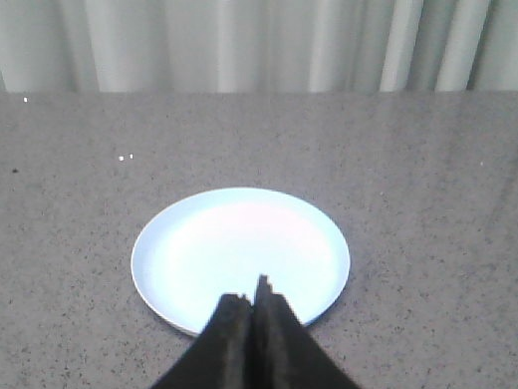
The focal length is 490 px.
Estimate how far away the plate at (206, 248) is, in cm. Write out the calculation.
Real span ~ 18.3 cm
Opposite edges: (131, 269), (346, 248)
Apparent span = sqrt((346 - 131)**2 + (269 - 248)**2) = 216 px
Depth = focal length * real span / apparent span = 490 * 18.3 / 216 = 41.5 cm
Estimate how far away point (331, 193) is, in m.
0.52
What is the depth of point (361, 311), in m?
0.39
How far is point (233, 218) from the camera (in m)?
0.48
